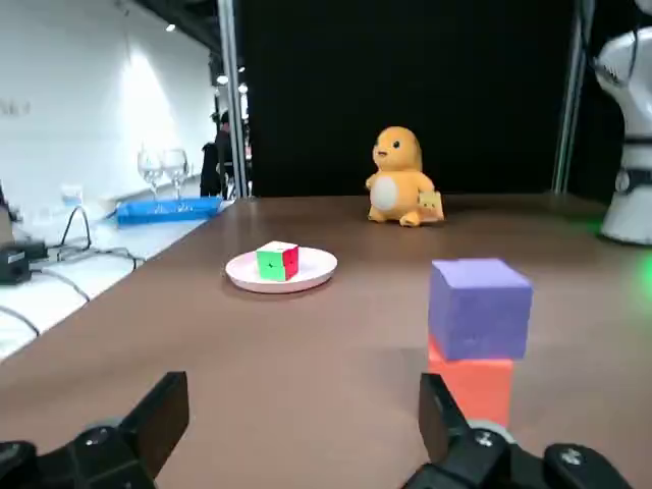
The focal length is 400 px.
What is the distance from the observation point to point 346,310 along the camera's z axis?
53.5 cm

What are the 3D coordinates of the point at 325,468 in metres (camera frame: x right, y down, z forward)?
(-0.002, 0.157, 0.283)

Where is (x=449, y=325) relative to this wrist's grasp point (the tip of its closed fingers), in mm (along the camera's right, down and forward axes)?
(98, 5, 135)

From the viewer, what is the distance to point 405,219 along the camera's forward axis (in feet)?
3.18

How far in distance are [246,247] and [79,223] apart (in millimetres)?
538

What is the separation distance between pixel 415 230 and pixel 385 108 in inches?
24.12

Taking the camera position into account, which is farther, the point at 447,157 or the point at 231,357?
the point at 447,157

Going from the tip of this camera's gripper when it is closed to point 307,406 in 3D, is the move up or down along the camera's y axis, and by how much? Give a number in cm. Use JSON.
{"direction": "down", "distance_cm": 8.8}

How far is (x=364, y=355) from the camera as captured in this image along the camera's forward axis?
425mm

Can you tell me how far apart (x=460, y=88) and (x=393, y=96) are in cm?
22.7

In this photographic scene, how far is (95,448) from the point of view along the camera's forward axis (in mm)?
92

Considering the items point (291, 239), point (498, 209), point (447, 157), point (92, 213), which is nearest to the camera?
point (291, 239)

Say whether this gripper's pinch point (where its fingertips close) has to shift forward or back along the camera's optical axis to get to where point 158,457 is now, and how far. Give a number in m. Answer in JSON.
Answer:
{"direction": "back", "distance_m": 0.039}

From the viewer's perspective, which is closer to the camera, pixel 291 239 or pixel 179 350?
pixel 179 350

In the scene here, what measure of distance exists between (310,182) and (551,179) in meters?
0.87

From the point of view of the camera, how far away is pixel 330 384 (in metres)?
0.38

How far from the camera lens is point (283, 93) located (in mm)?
1365

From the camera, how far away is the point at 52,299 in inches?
24.02

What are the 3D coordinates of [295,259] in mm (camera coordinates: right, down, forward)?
(-52, 15, 644)

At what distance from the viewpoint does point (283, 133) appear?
4.624ft

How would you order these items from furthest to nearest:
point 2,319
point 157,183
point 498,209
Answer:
1. point 157,183
2. point 498,209
3. point 2,319

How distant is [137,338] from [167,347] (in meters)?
0.05

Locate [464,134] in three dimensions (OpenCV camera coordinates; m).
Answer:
(0.477, -0.403, 1.379)

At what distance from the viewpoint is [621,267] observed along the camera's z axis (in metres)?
0.66

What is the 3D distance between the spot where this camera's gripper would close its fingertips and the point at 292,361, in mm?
272

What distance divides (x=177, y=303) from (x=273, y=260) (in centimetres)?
15.3
